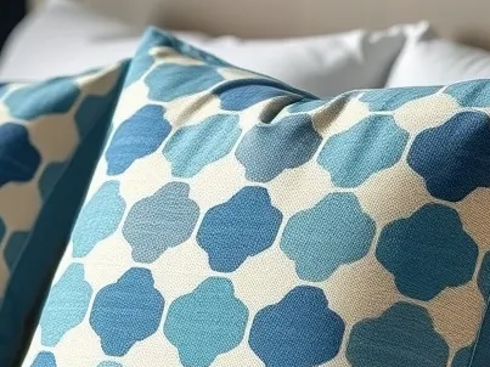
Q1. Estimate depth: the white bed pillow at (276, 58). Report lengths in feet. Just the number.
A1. 10.2

